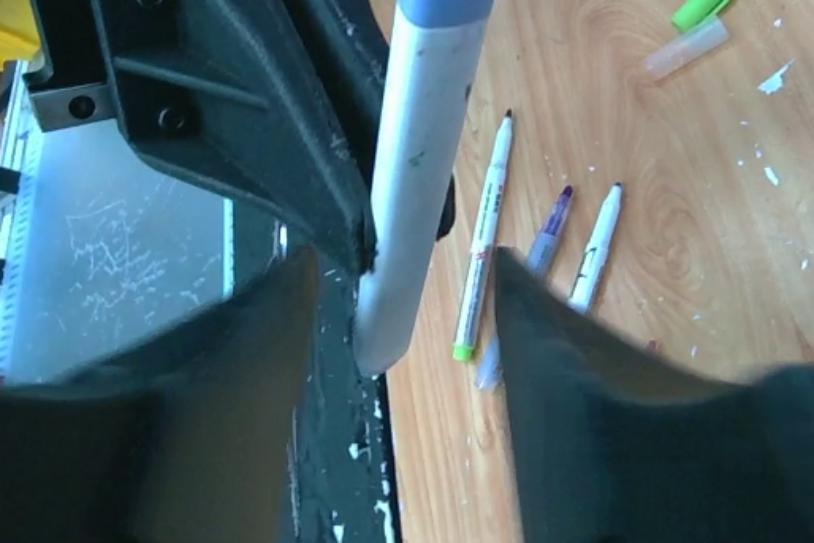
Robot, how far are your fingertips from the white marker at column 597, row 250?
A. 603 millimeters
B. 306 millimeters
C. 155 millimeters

C

